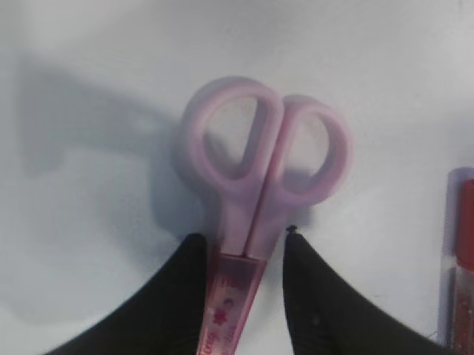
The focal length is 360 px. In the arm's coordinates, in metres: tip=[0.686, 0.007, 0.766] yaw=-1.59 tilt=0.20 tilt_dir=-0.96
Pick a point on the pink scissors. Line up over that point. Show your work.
Pink scissors: at (258, 184)
Where the gripper would land: (244, 261)
Error right in the picture ~ 0.004 m
Error up in the picture ~ 0.026 m
Picture right, in the arm's axes = (cos(yaw), sin(yaw)) = (cos(-1.59), sin(-1.59)) = (-0.019, -1.000)
Picture up, in the arm's axes = (-sin(yaw), cos(yaw)) = (1.000, -0.019)
Move = error right * picture right + error up * picture up = 0.004 * (-0.019, -1.000) + 0.026 * (1.000, -0.019) = (0.026, -0.004) m
Target = tip + move = (0.686, 0.007) + (0.026, -0.004) = (0.712, 0.003) m
Distance to move = sqrt(0.026**2 + (-0.004)**2) = 0.026 m
Lined up to begin with (within 0.02 m)? 0.026 >= 0.02, so no
